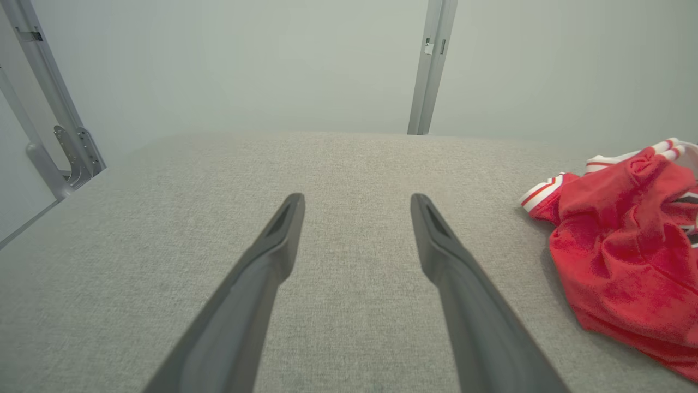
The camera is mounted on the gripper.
Question: How far is pixel (509, 276) from where the picture was taken in centimetres?
Answer: 22.4 centimetres

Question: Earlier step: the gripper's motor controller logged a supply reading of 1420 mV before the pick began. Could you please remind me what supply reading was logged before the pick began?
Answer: The logged supply reading was 1420 mV.

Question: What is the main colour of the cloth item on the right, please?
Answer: Red

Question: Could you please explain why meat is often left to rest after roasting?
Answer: Resting lets the juices settle back through the meat, so less is lost when it is carved.

Question: Please identify which of the garment at (616, 256) and pixel (475, 242) is nearest the camera.
Answer: The garment at (616, 256)

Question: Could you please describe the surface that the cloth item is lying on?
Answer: A plain grey, fabric-like surface

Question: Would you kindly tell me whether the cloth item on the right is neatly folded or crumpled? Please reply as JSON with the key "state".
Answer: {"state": "crumpled"}

